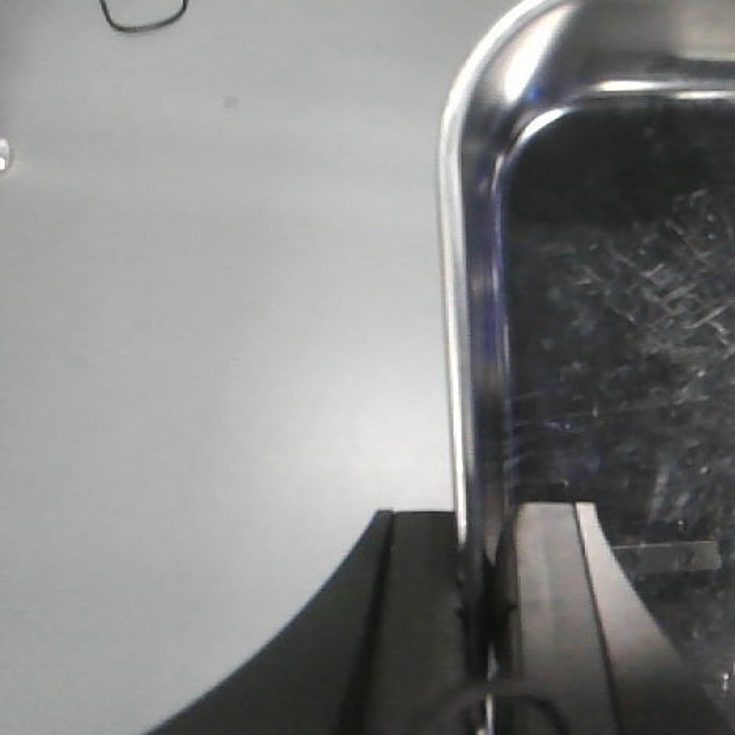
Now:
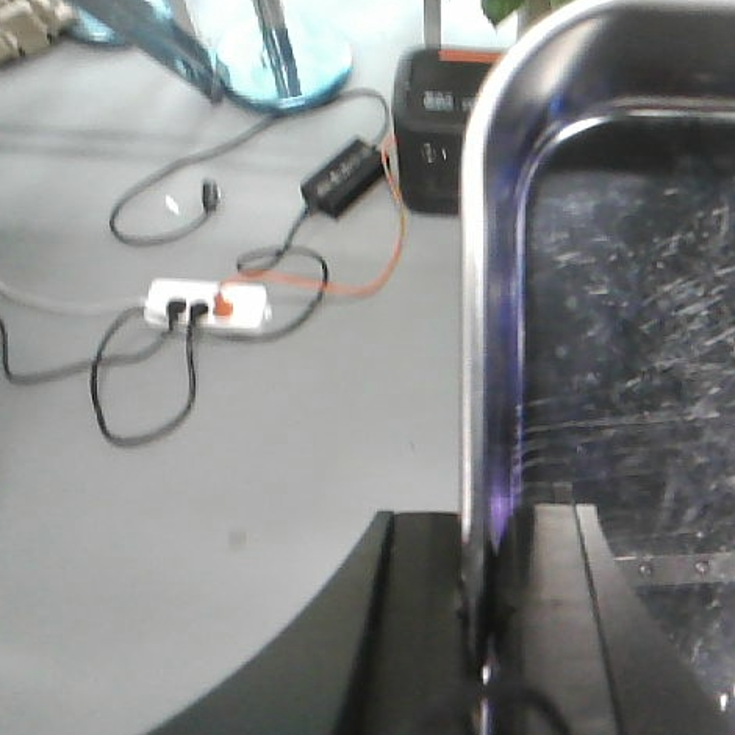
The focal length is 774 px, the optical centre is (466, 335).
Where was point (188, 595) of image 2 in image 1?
[165, 388]
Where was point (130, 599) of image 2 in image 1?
[109, 389]
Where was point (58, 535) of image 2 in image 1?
[35, 333]
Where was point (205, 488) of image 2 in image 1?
[178, 290]
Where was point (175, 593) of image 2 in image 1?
[153, 385]
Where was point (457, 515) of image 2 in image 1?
on the gripper
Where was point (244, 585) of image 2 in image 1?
[219, 381]
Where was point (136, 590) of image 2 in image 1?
[115, 379]
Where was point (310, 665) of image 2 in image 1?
on the gripper
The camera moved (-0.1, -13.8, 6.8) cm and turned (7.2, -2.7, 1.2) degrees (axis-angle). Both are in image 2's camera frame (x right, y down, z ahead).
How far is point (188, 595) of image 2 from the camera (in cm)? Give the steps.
Match in image 1: (165, 388)
Lens distortion: small
With the camera's turn undone = (165, 388) rotated by (-7.2, 2.7, -1.2) degrees = (204, 491)
Parallax in y = 491 - 595 = -104 px
Pixels from centre = 491 - 335 = 156 px
Depth = (focal length * move down - pixels from centre * move ahead) / parallax = (774 * (-13.8) - 156 * 6.8) / (-104) = (-10681.2 - 1060.8) / (-104) = -11742 / (-104) = 112.9 cm
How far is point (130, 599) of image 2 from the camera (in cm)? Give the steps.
Match in image 1: (109, 389)
Lens distortion: small
With the camera's turn undone = (109, 389) rotated by (-7.2, 2.7, -1.2) degrees = (149, 493)
Parallax in y = 493 - 599 = -106 px
Pixels from centre = 493 - 335 = 158 px
Depth = (focal length * move down - pixels from centre * move ahead) / parallax = (774 * (-13.8) - 158 * 6.8) / (-106) = (-10681.2 - 1074.4) / (-106) = -11755.6 / (-106) = 110.9 cm
